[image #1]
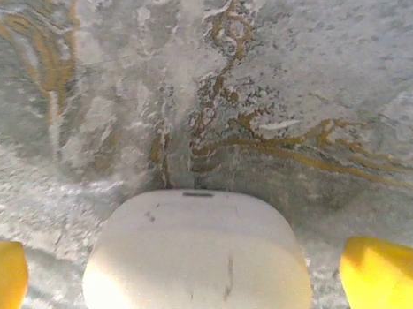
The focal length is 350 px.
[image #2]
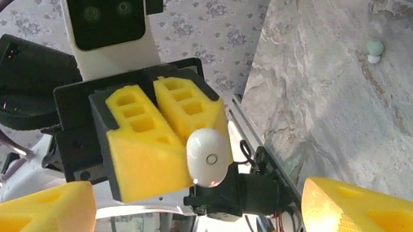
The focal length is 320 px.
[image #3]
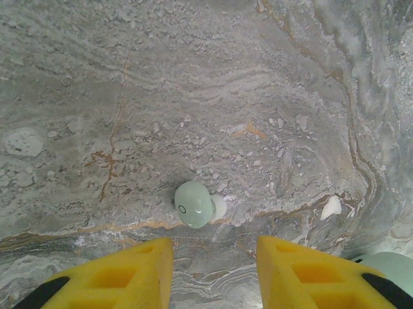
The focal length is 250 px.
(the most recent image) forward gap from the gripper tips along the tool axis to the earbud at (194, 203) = 19 mm
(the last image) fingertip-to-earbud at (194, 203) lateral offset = left 8 mm
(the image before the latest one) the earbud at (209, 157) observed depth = 111 mm
